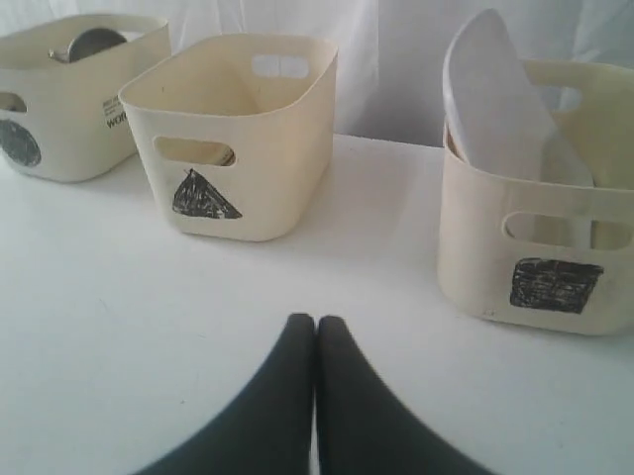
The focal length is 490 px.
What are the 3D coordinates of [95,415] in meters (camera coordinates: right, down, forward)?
(-0.163, 0.146, 0.363)

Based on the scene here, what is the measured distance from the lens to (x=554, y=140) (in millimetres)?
521

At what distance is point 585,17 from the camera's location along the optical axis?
1.840 ft

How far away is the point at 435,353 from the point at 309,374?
33.1 centimetres

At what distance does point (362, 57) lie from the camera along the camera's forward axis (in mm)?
704

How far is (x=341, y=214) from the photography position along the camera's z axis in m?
0.576

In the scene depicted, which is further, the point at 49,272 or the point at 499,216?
the point at 49,272

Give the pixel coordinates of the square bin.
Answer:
(540, 247)

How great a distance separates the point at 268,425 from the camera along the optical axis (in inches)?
2.83

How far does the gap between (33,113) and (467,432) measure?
566 millimetres

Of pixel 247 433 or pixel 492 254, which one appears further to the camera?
pixel 492 254

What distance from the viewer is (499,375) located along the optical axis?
37.5 centimetres

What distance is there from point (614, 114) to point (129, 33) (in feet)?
2.274

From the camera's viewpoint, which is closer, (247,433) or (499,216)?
(247,433)

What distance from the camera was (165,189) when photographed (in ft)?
1.638

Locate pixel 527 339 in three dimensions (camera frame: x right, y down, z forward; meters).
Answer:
(0.174, 0.101, 0.406)

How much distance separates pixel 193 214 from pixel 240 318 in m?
0.133

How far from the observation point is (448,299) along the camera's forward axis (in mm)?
447
